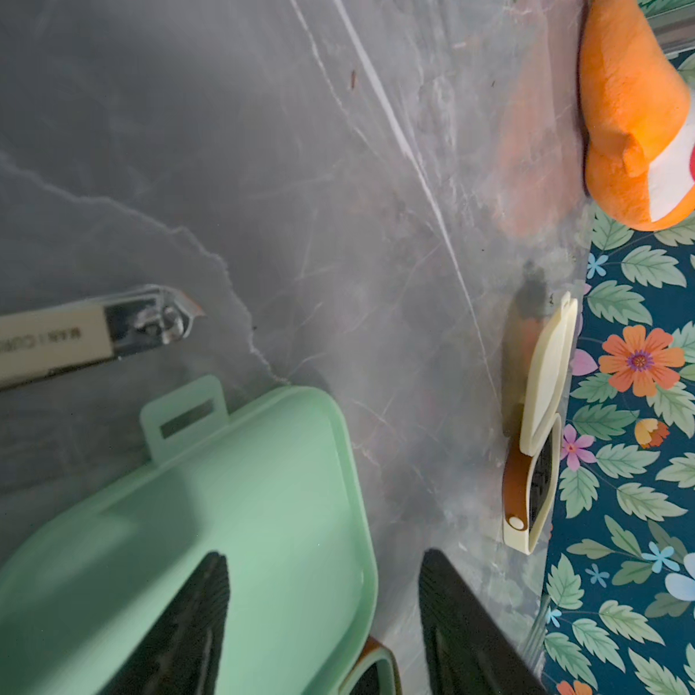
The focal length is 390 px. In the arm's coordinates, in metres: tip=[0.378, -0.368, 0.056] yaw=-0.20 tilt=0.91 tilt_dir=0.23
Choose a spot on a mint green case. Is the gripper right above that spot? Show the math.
Mint green case: at (247, 488)
Spot straight below the gripper: (240, 515)
Gap right in the picture ≈ 0.003 m
Gap up in the picture ≈ 0.008 m
Picture right, in the arm's axes = (cos(yaw), sin(yaw)) = (cos(-0.20), sin(-0.20)) = (0.980, -0.199)
Picture up, in the arm's axes = (-sin(yaw), cos(yaw)) = (0.199, 0.980)
Move = gap right * picture right + gap up * picture up = 0.003 * (0.980, -0.199) + 0.008 * (0.199, 0.980) = (0.005, 0.007) m
New position = tip + move = (0.378, -0.368) + (0.005, 0.007) = (0.383, -0.361) m
Length of the move = sqrt(0.005^2 + 0.007^2) = 0.009 m
Lined up (within 0.02 m)? 0.009 < 0.02, so yes
